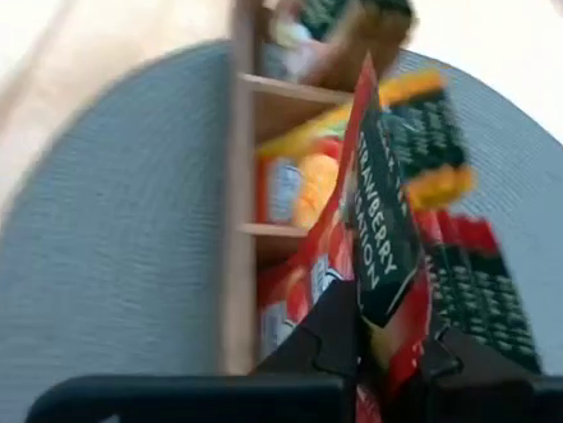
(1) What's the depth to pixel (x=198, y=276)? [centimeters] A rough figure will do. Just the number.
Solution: 18
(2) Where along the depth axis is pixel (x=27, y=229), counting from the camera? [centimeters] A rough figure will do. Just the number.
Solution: 17
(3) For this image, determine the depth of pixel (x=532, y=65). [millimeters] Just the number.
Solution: 354
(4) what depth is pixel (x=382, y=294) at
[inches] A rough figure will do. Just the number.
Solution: 3
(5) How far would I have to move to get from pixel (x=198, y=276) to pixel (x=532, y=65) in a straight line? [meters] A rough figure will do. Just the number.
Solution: 0.35
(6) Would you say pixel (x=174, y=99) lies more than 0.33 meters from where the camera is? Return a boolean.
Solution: False
